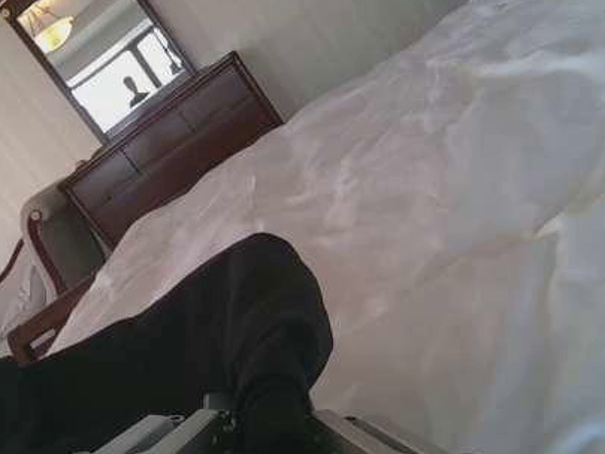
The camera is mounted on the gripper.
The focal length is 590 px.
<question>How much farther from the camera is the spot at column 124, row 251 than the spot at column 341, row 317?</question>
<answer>0.809 m</answer>
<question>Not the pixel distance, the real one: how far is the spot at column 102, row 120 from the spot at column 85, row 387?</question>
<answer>3.282 m</answer>
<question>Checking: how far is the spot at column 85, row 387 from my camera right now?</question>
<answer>0.270 m</answer>
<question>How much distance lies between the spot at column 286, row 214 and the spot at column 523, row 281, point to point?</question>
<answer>0.441 m</answer>
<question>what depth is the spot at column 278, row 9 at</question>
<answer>3.330 m</answer>
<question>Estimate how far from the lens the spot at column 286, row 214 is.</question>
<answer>0.796 m</answer>
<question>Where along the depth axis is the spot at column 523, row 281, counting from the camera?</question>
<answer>0.389 m</answer>
